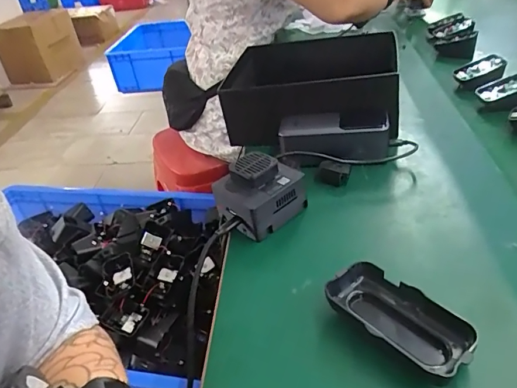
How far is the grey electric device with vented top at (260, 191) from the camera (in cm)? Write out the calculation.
Edges: (295, 169), (240, 231)
Actual span ≈ 8.9 cm
Span in pixels = √((295 - 240)² + (231 - 169)²) = 83 px
Focal length ≈ 430 px
Depth = focal length · actual span / span in pixels = 430 · 8.9 / 83 = 46.1 cm
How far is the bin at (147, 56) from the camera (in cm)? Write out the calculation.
Edges: (104, 54), (184, 54)
Actual span ≈ 29.5 cm
Span in pixels = 184 - 104 = 80 px
Depth = focal length · actual span / span in pixels = 430 · 29.5 / 80 = 158.6 cm
